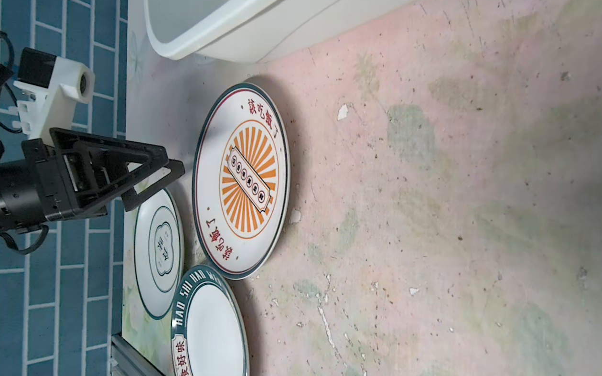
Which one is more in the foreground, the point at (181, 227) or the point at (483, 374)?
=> point at (483, 374)
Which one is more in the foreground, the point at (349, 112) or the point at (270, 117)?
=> point at (349, 112)
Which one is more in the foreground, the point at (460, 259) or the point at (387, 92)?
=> point at (460, 259)
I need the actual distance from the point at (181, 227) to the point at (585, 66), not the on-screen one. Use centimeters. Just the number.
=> 42.6
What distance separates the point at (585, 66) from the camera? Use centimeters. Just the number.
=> 14.1
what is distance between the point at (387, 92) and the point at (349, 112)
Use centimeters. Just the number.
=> 3.5
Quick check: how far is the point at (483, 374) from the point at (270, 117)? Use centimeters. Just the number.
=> 25.0
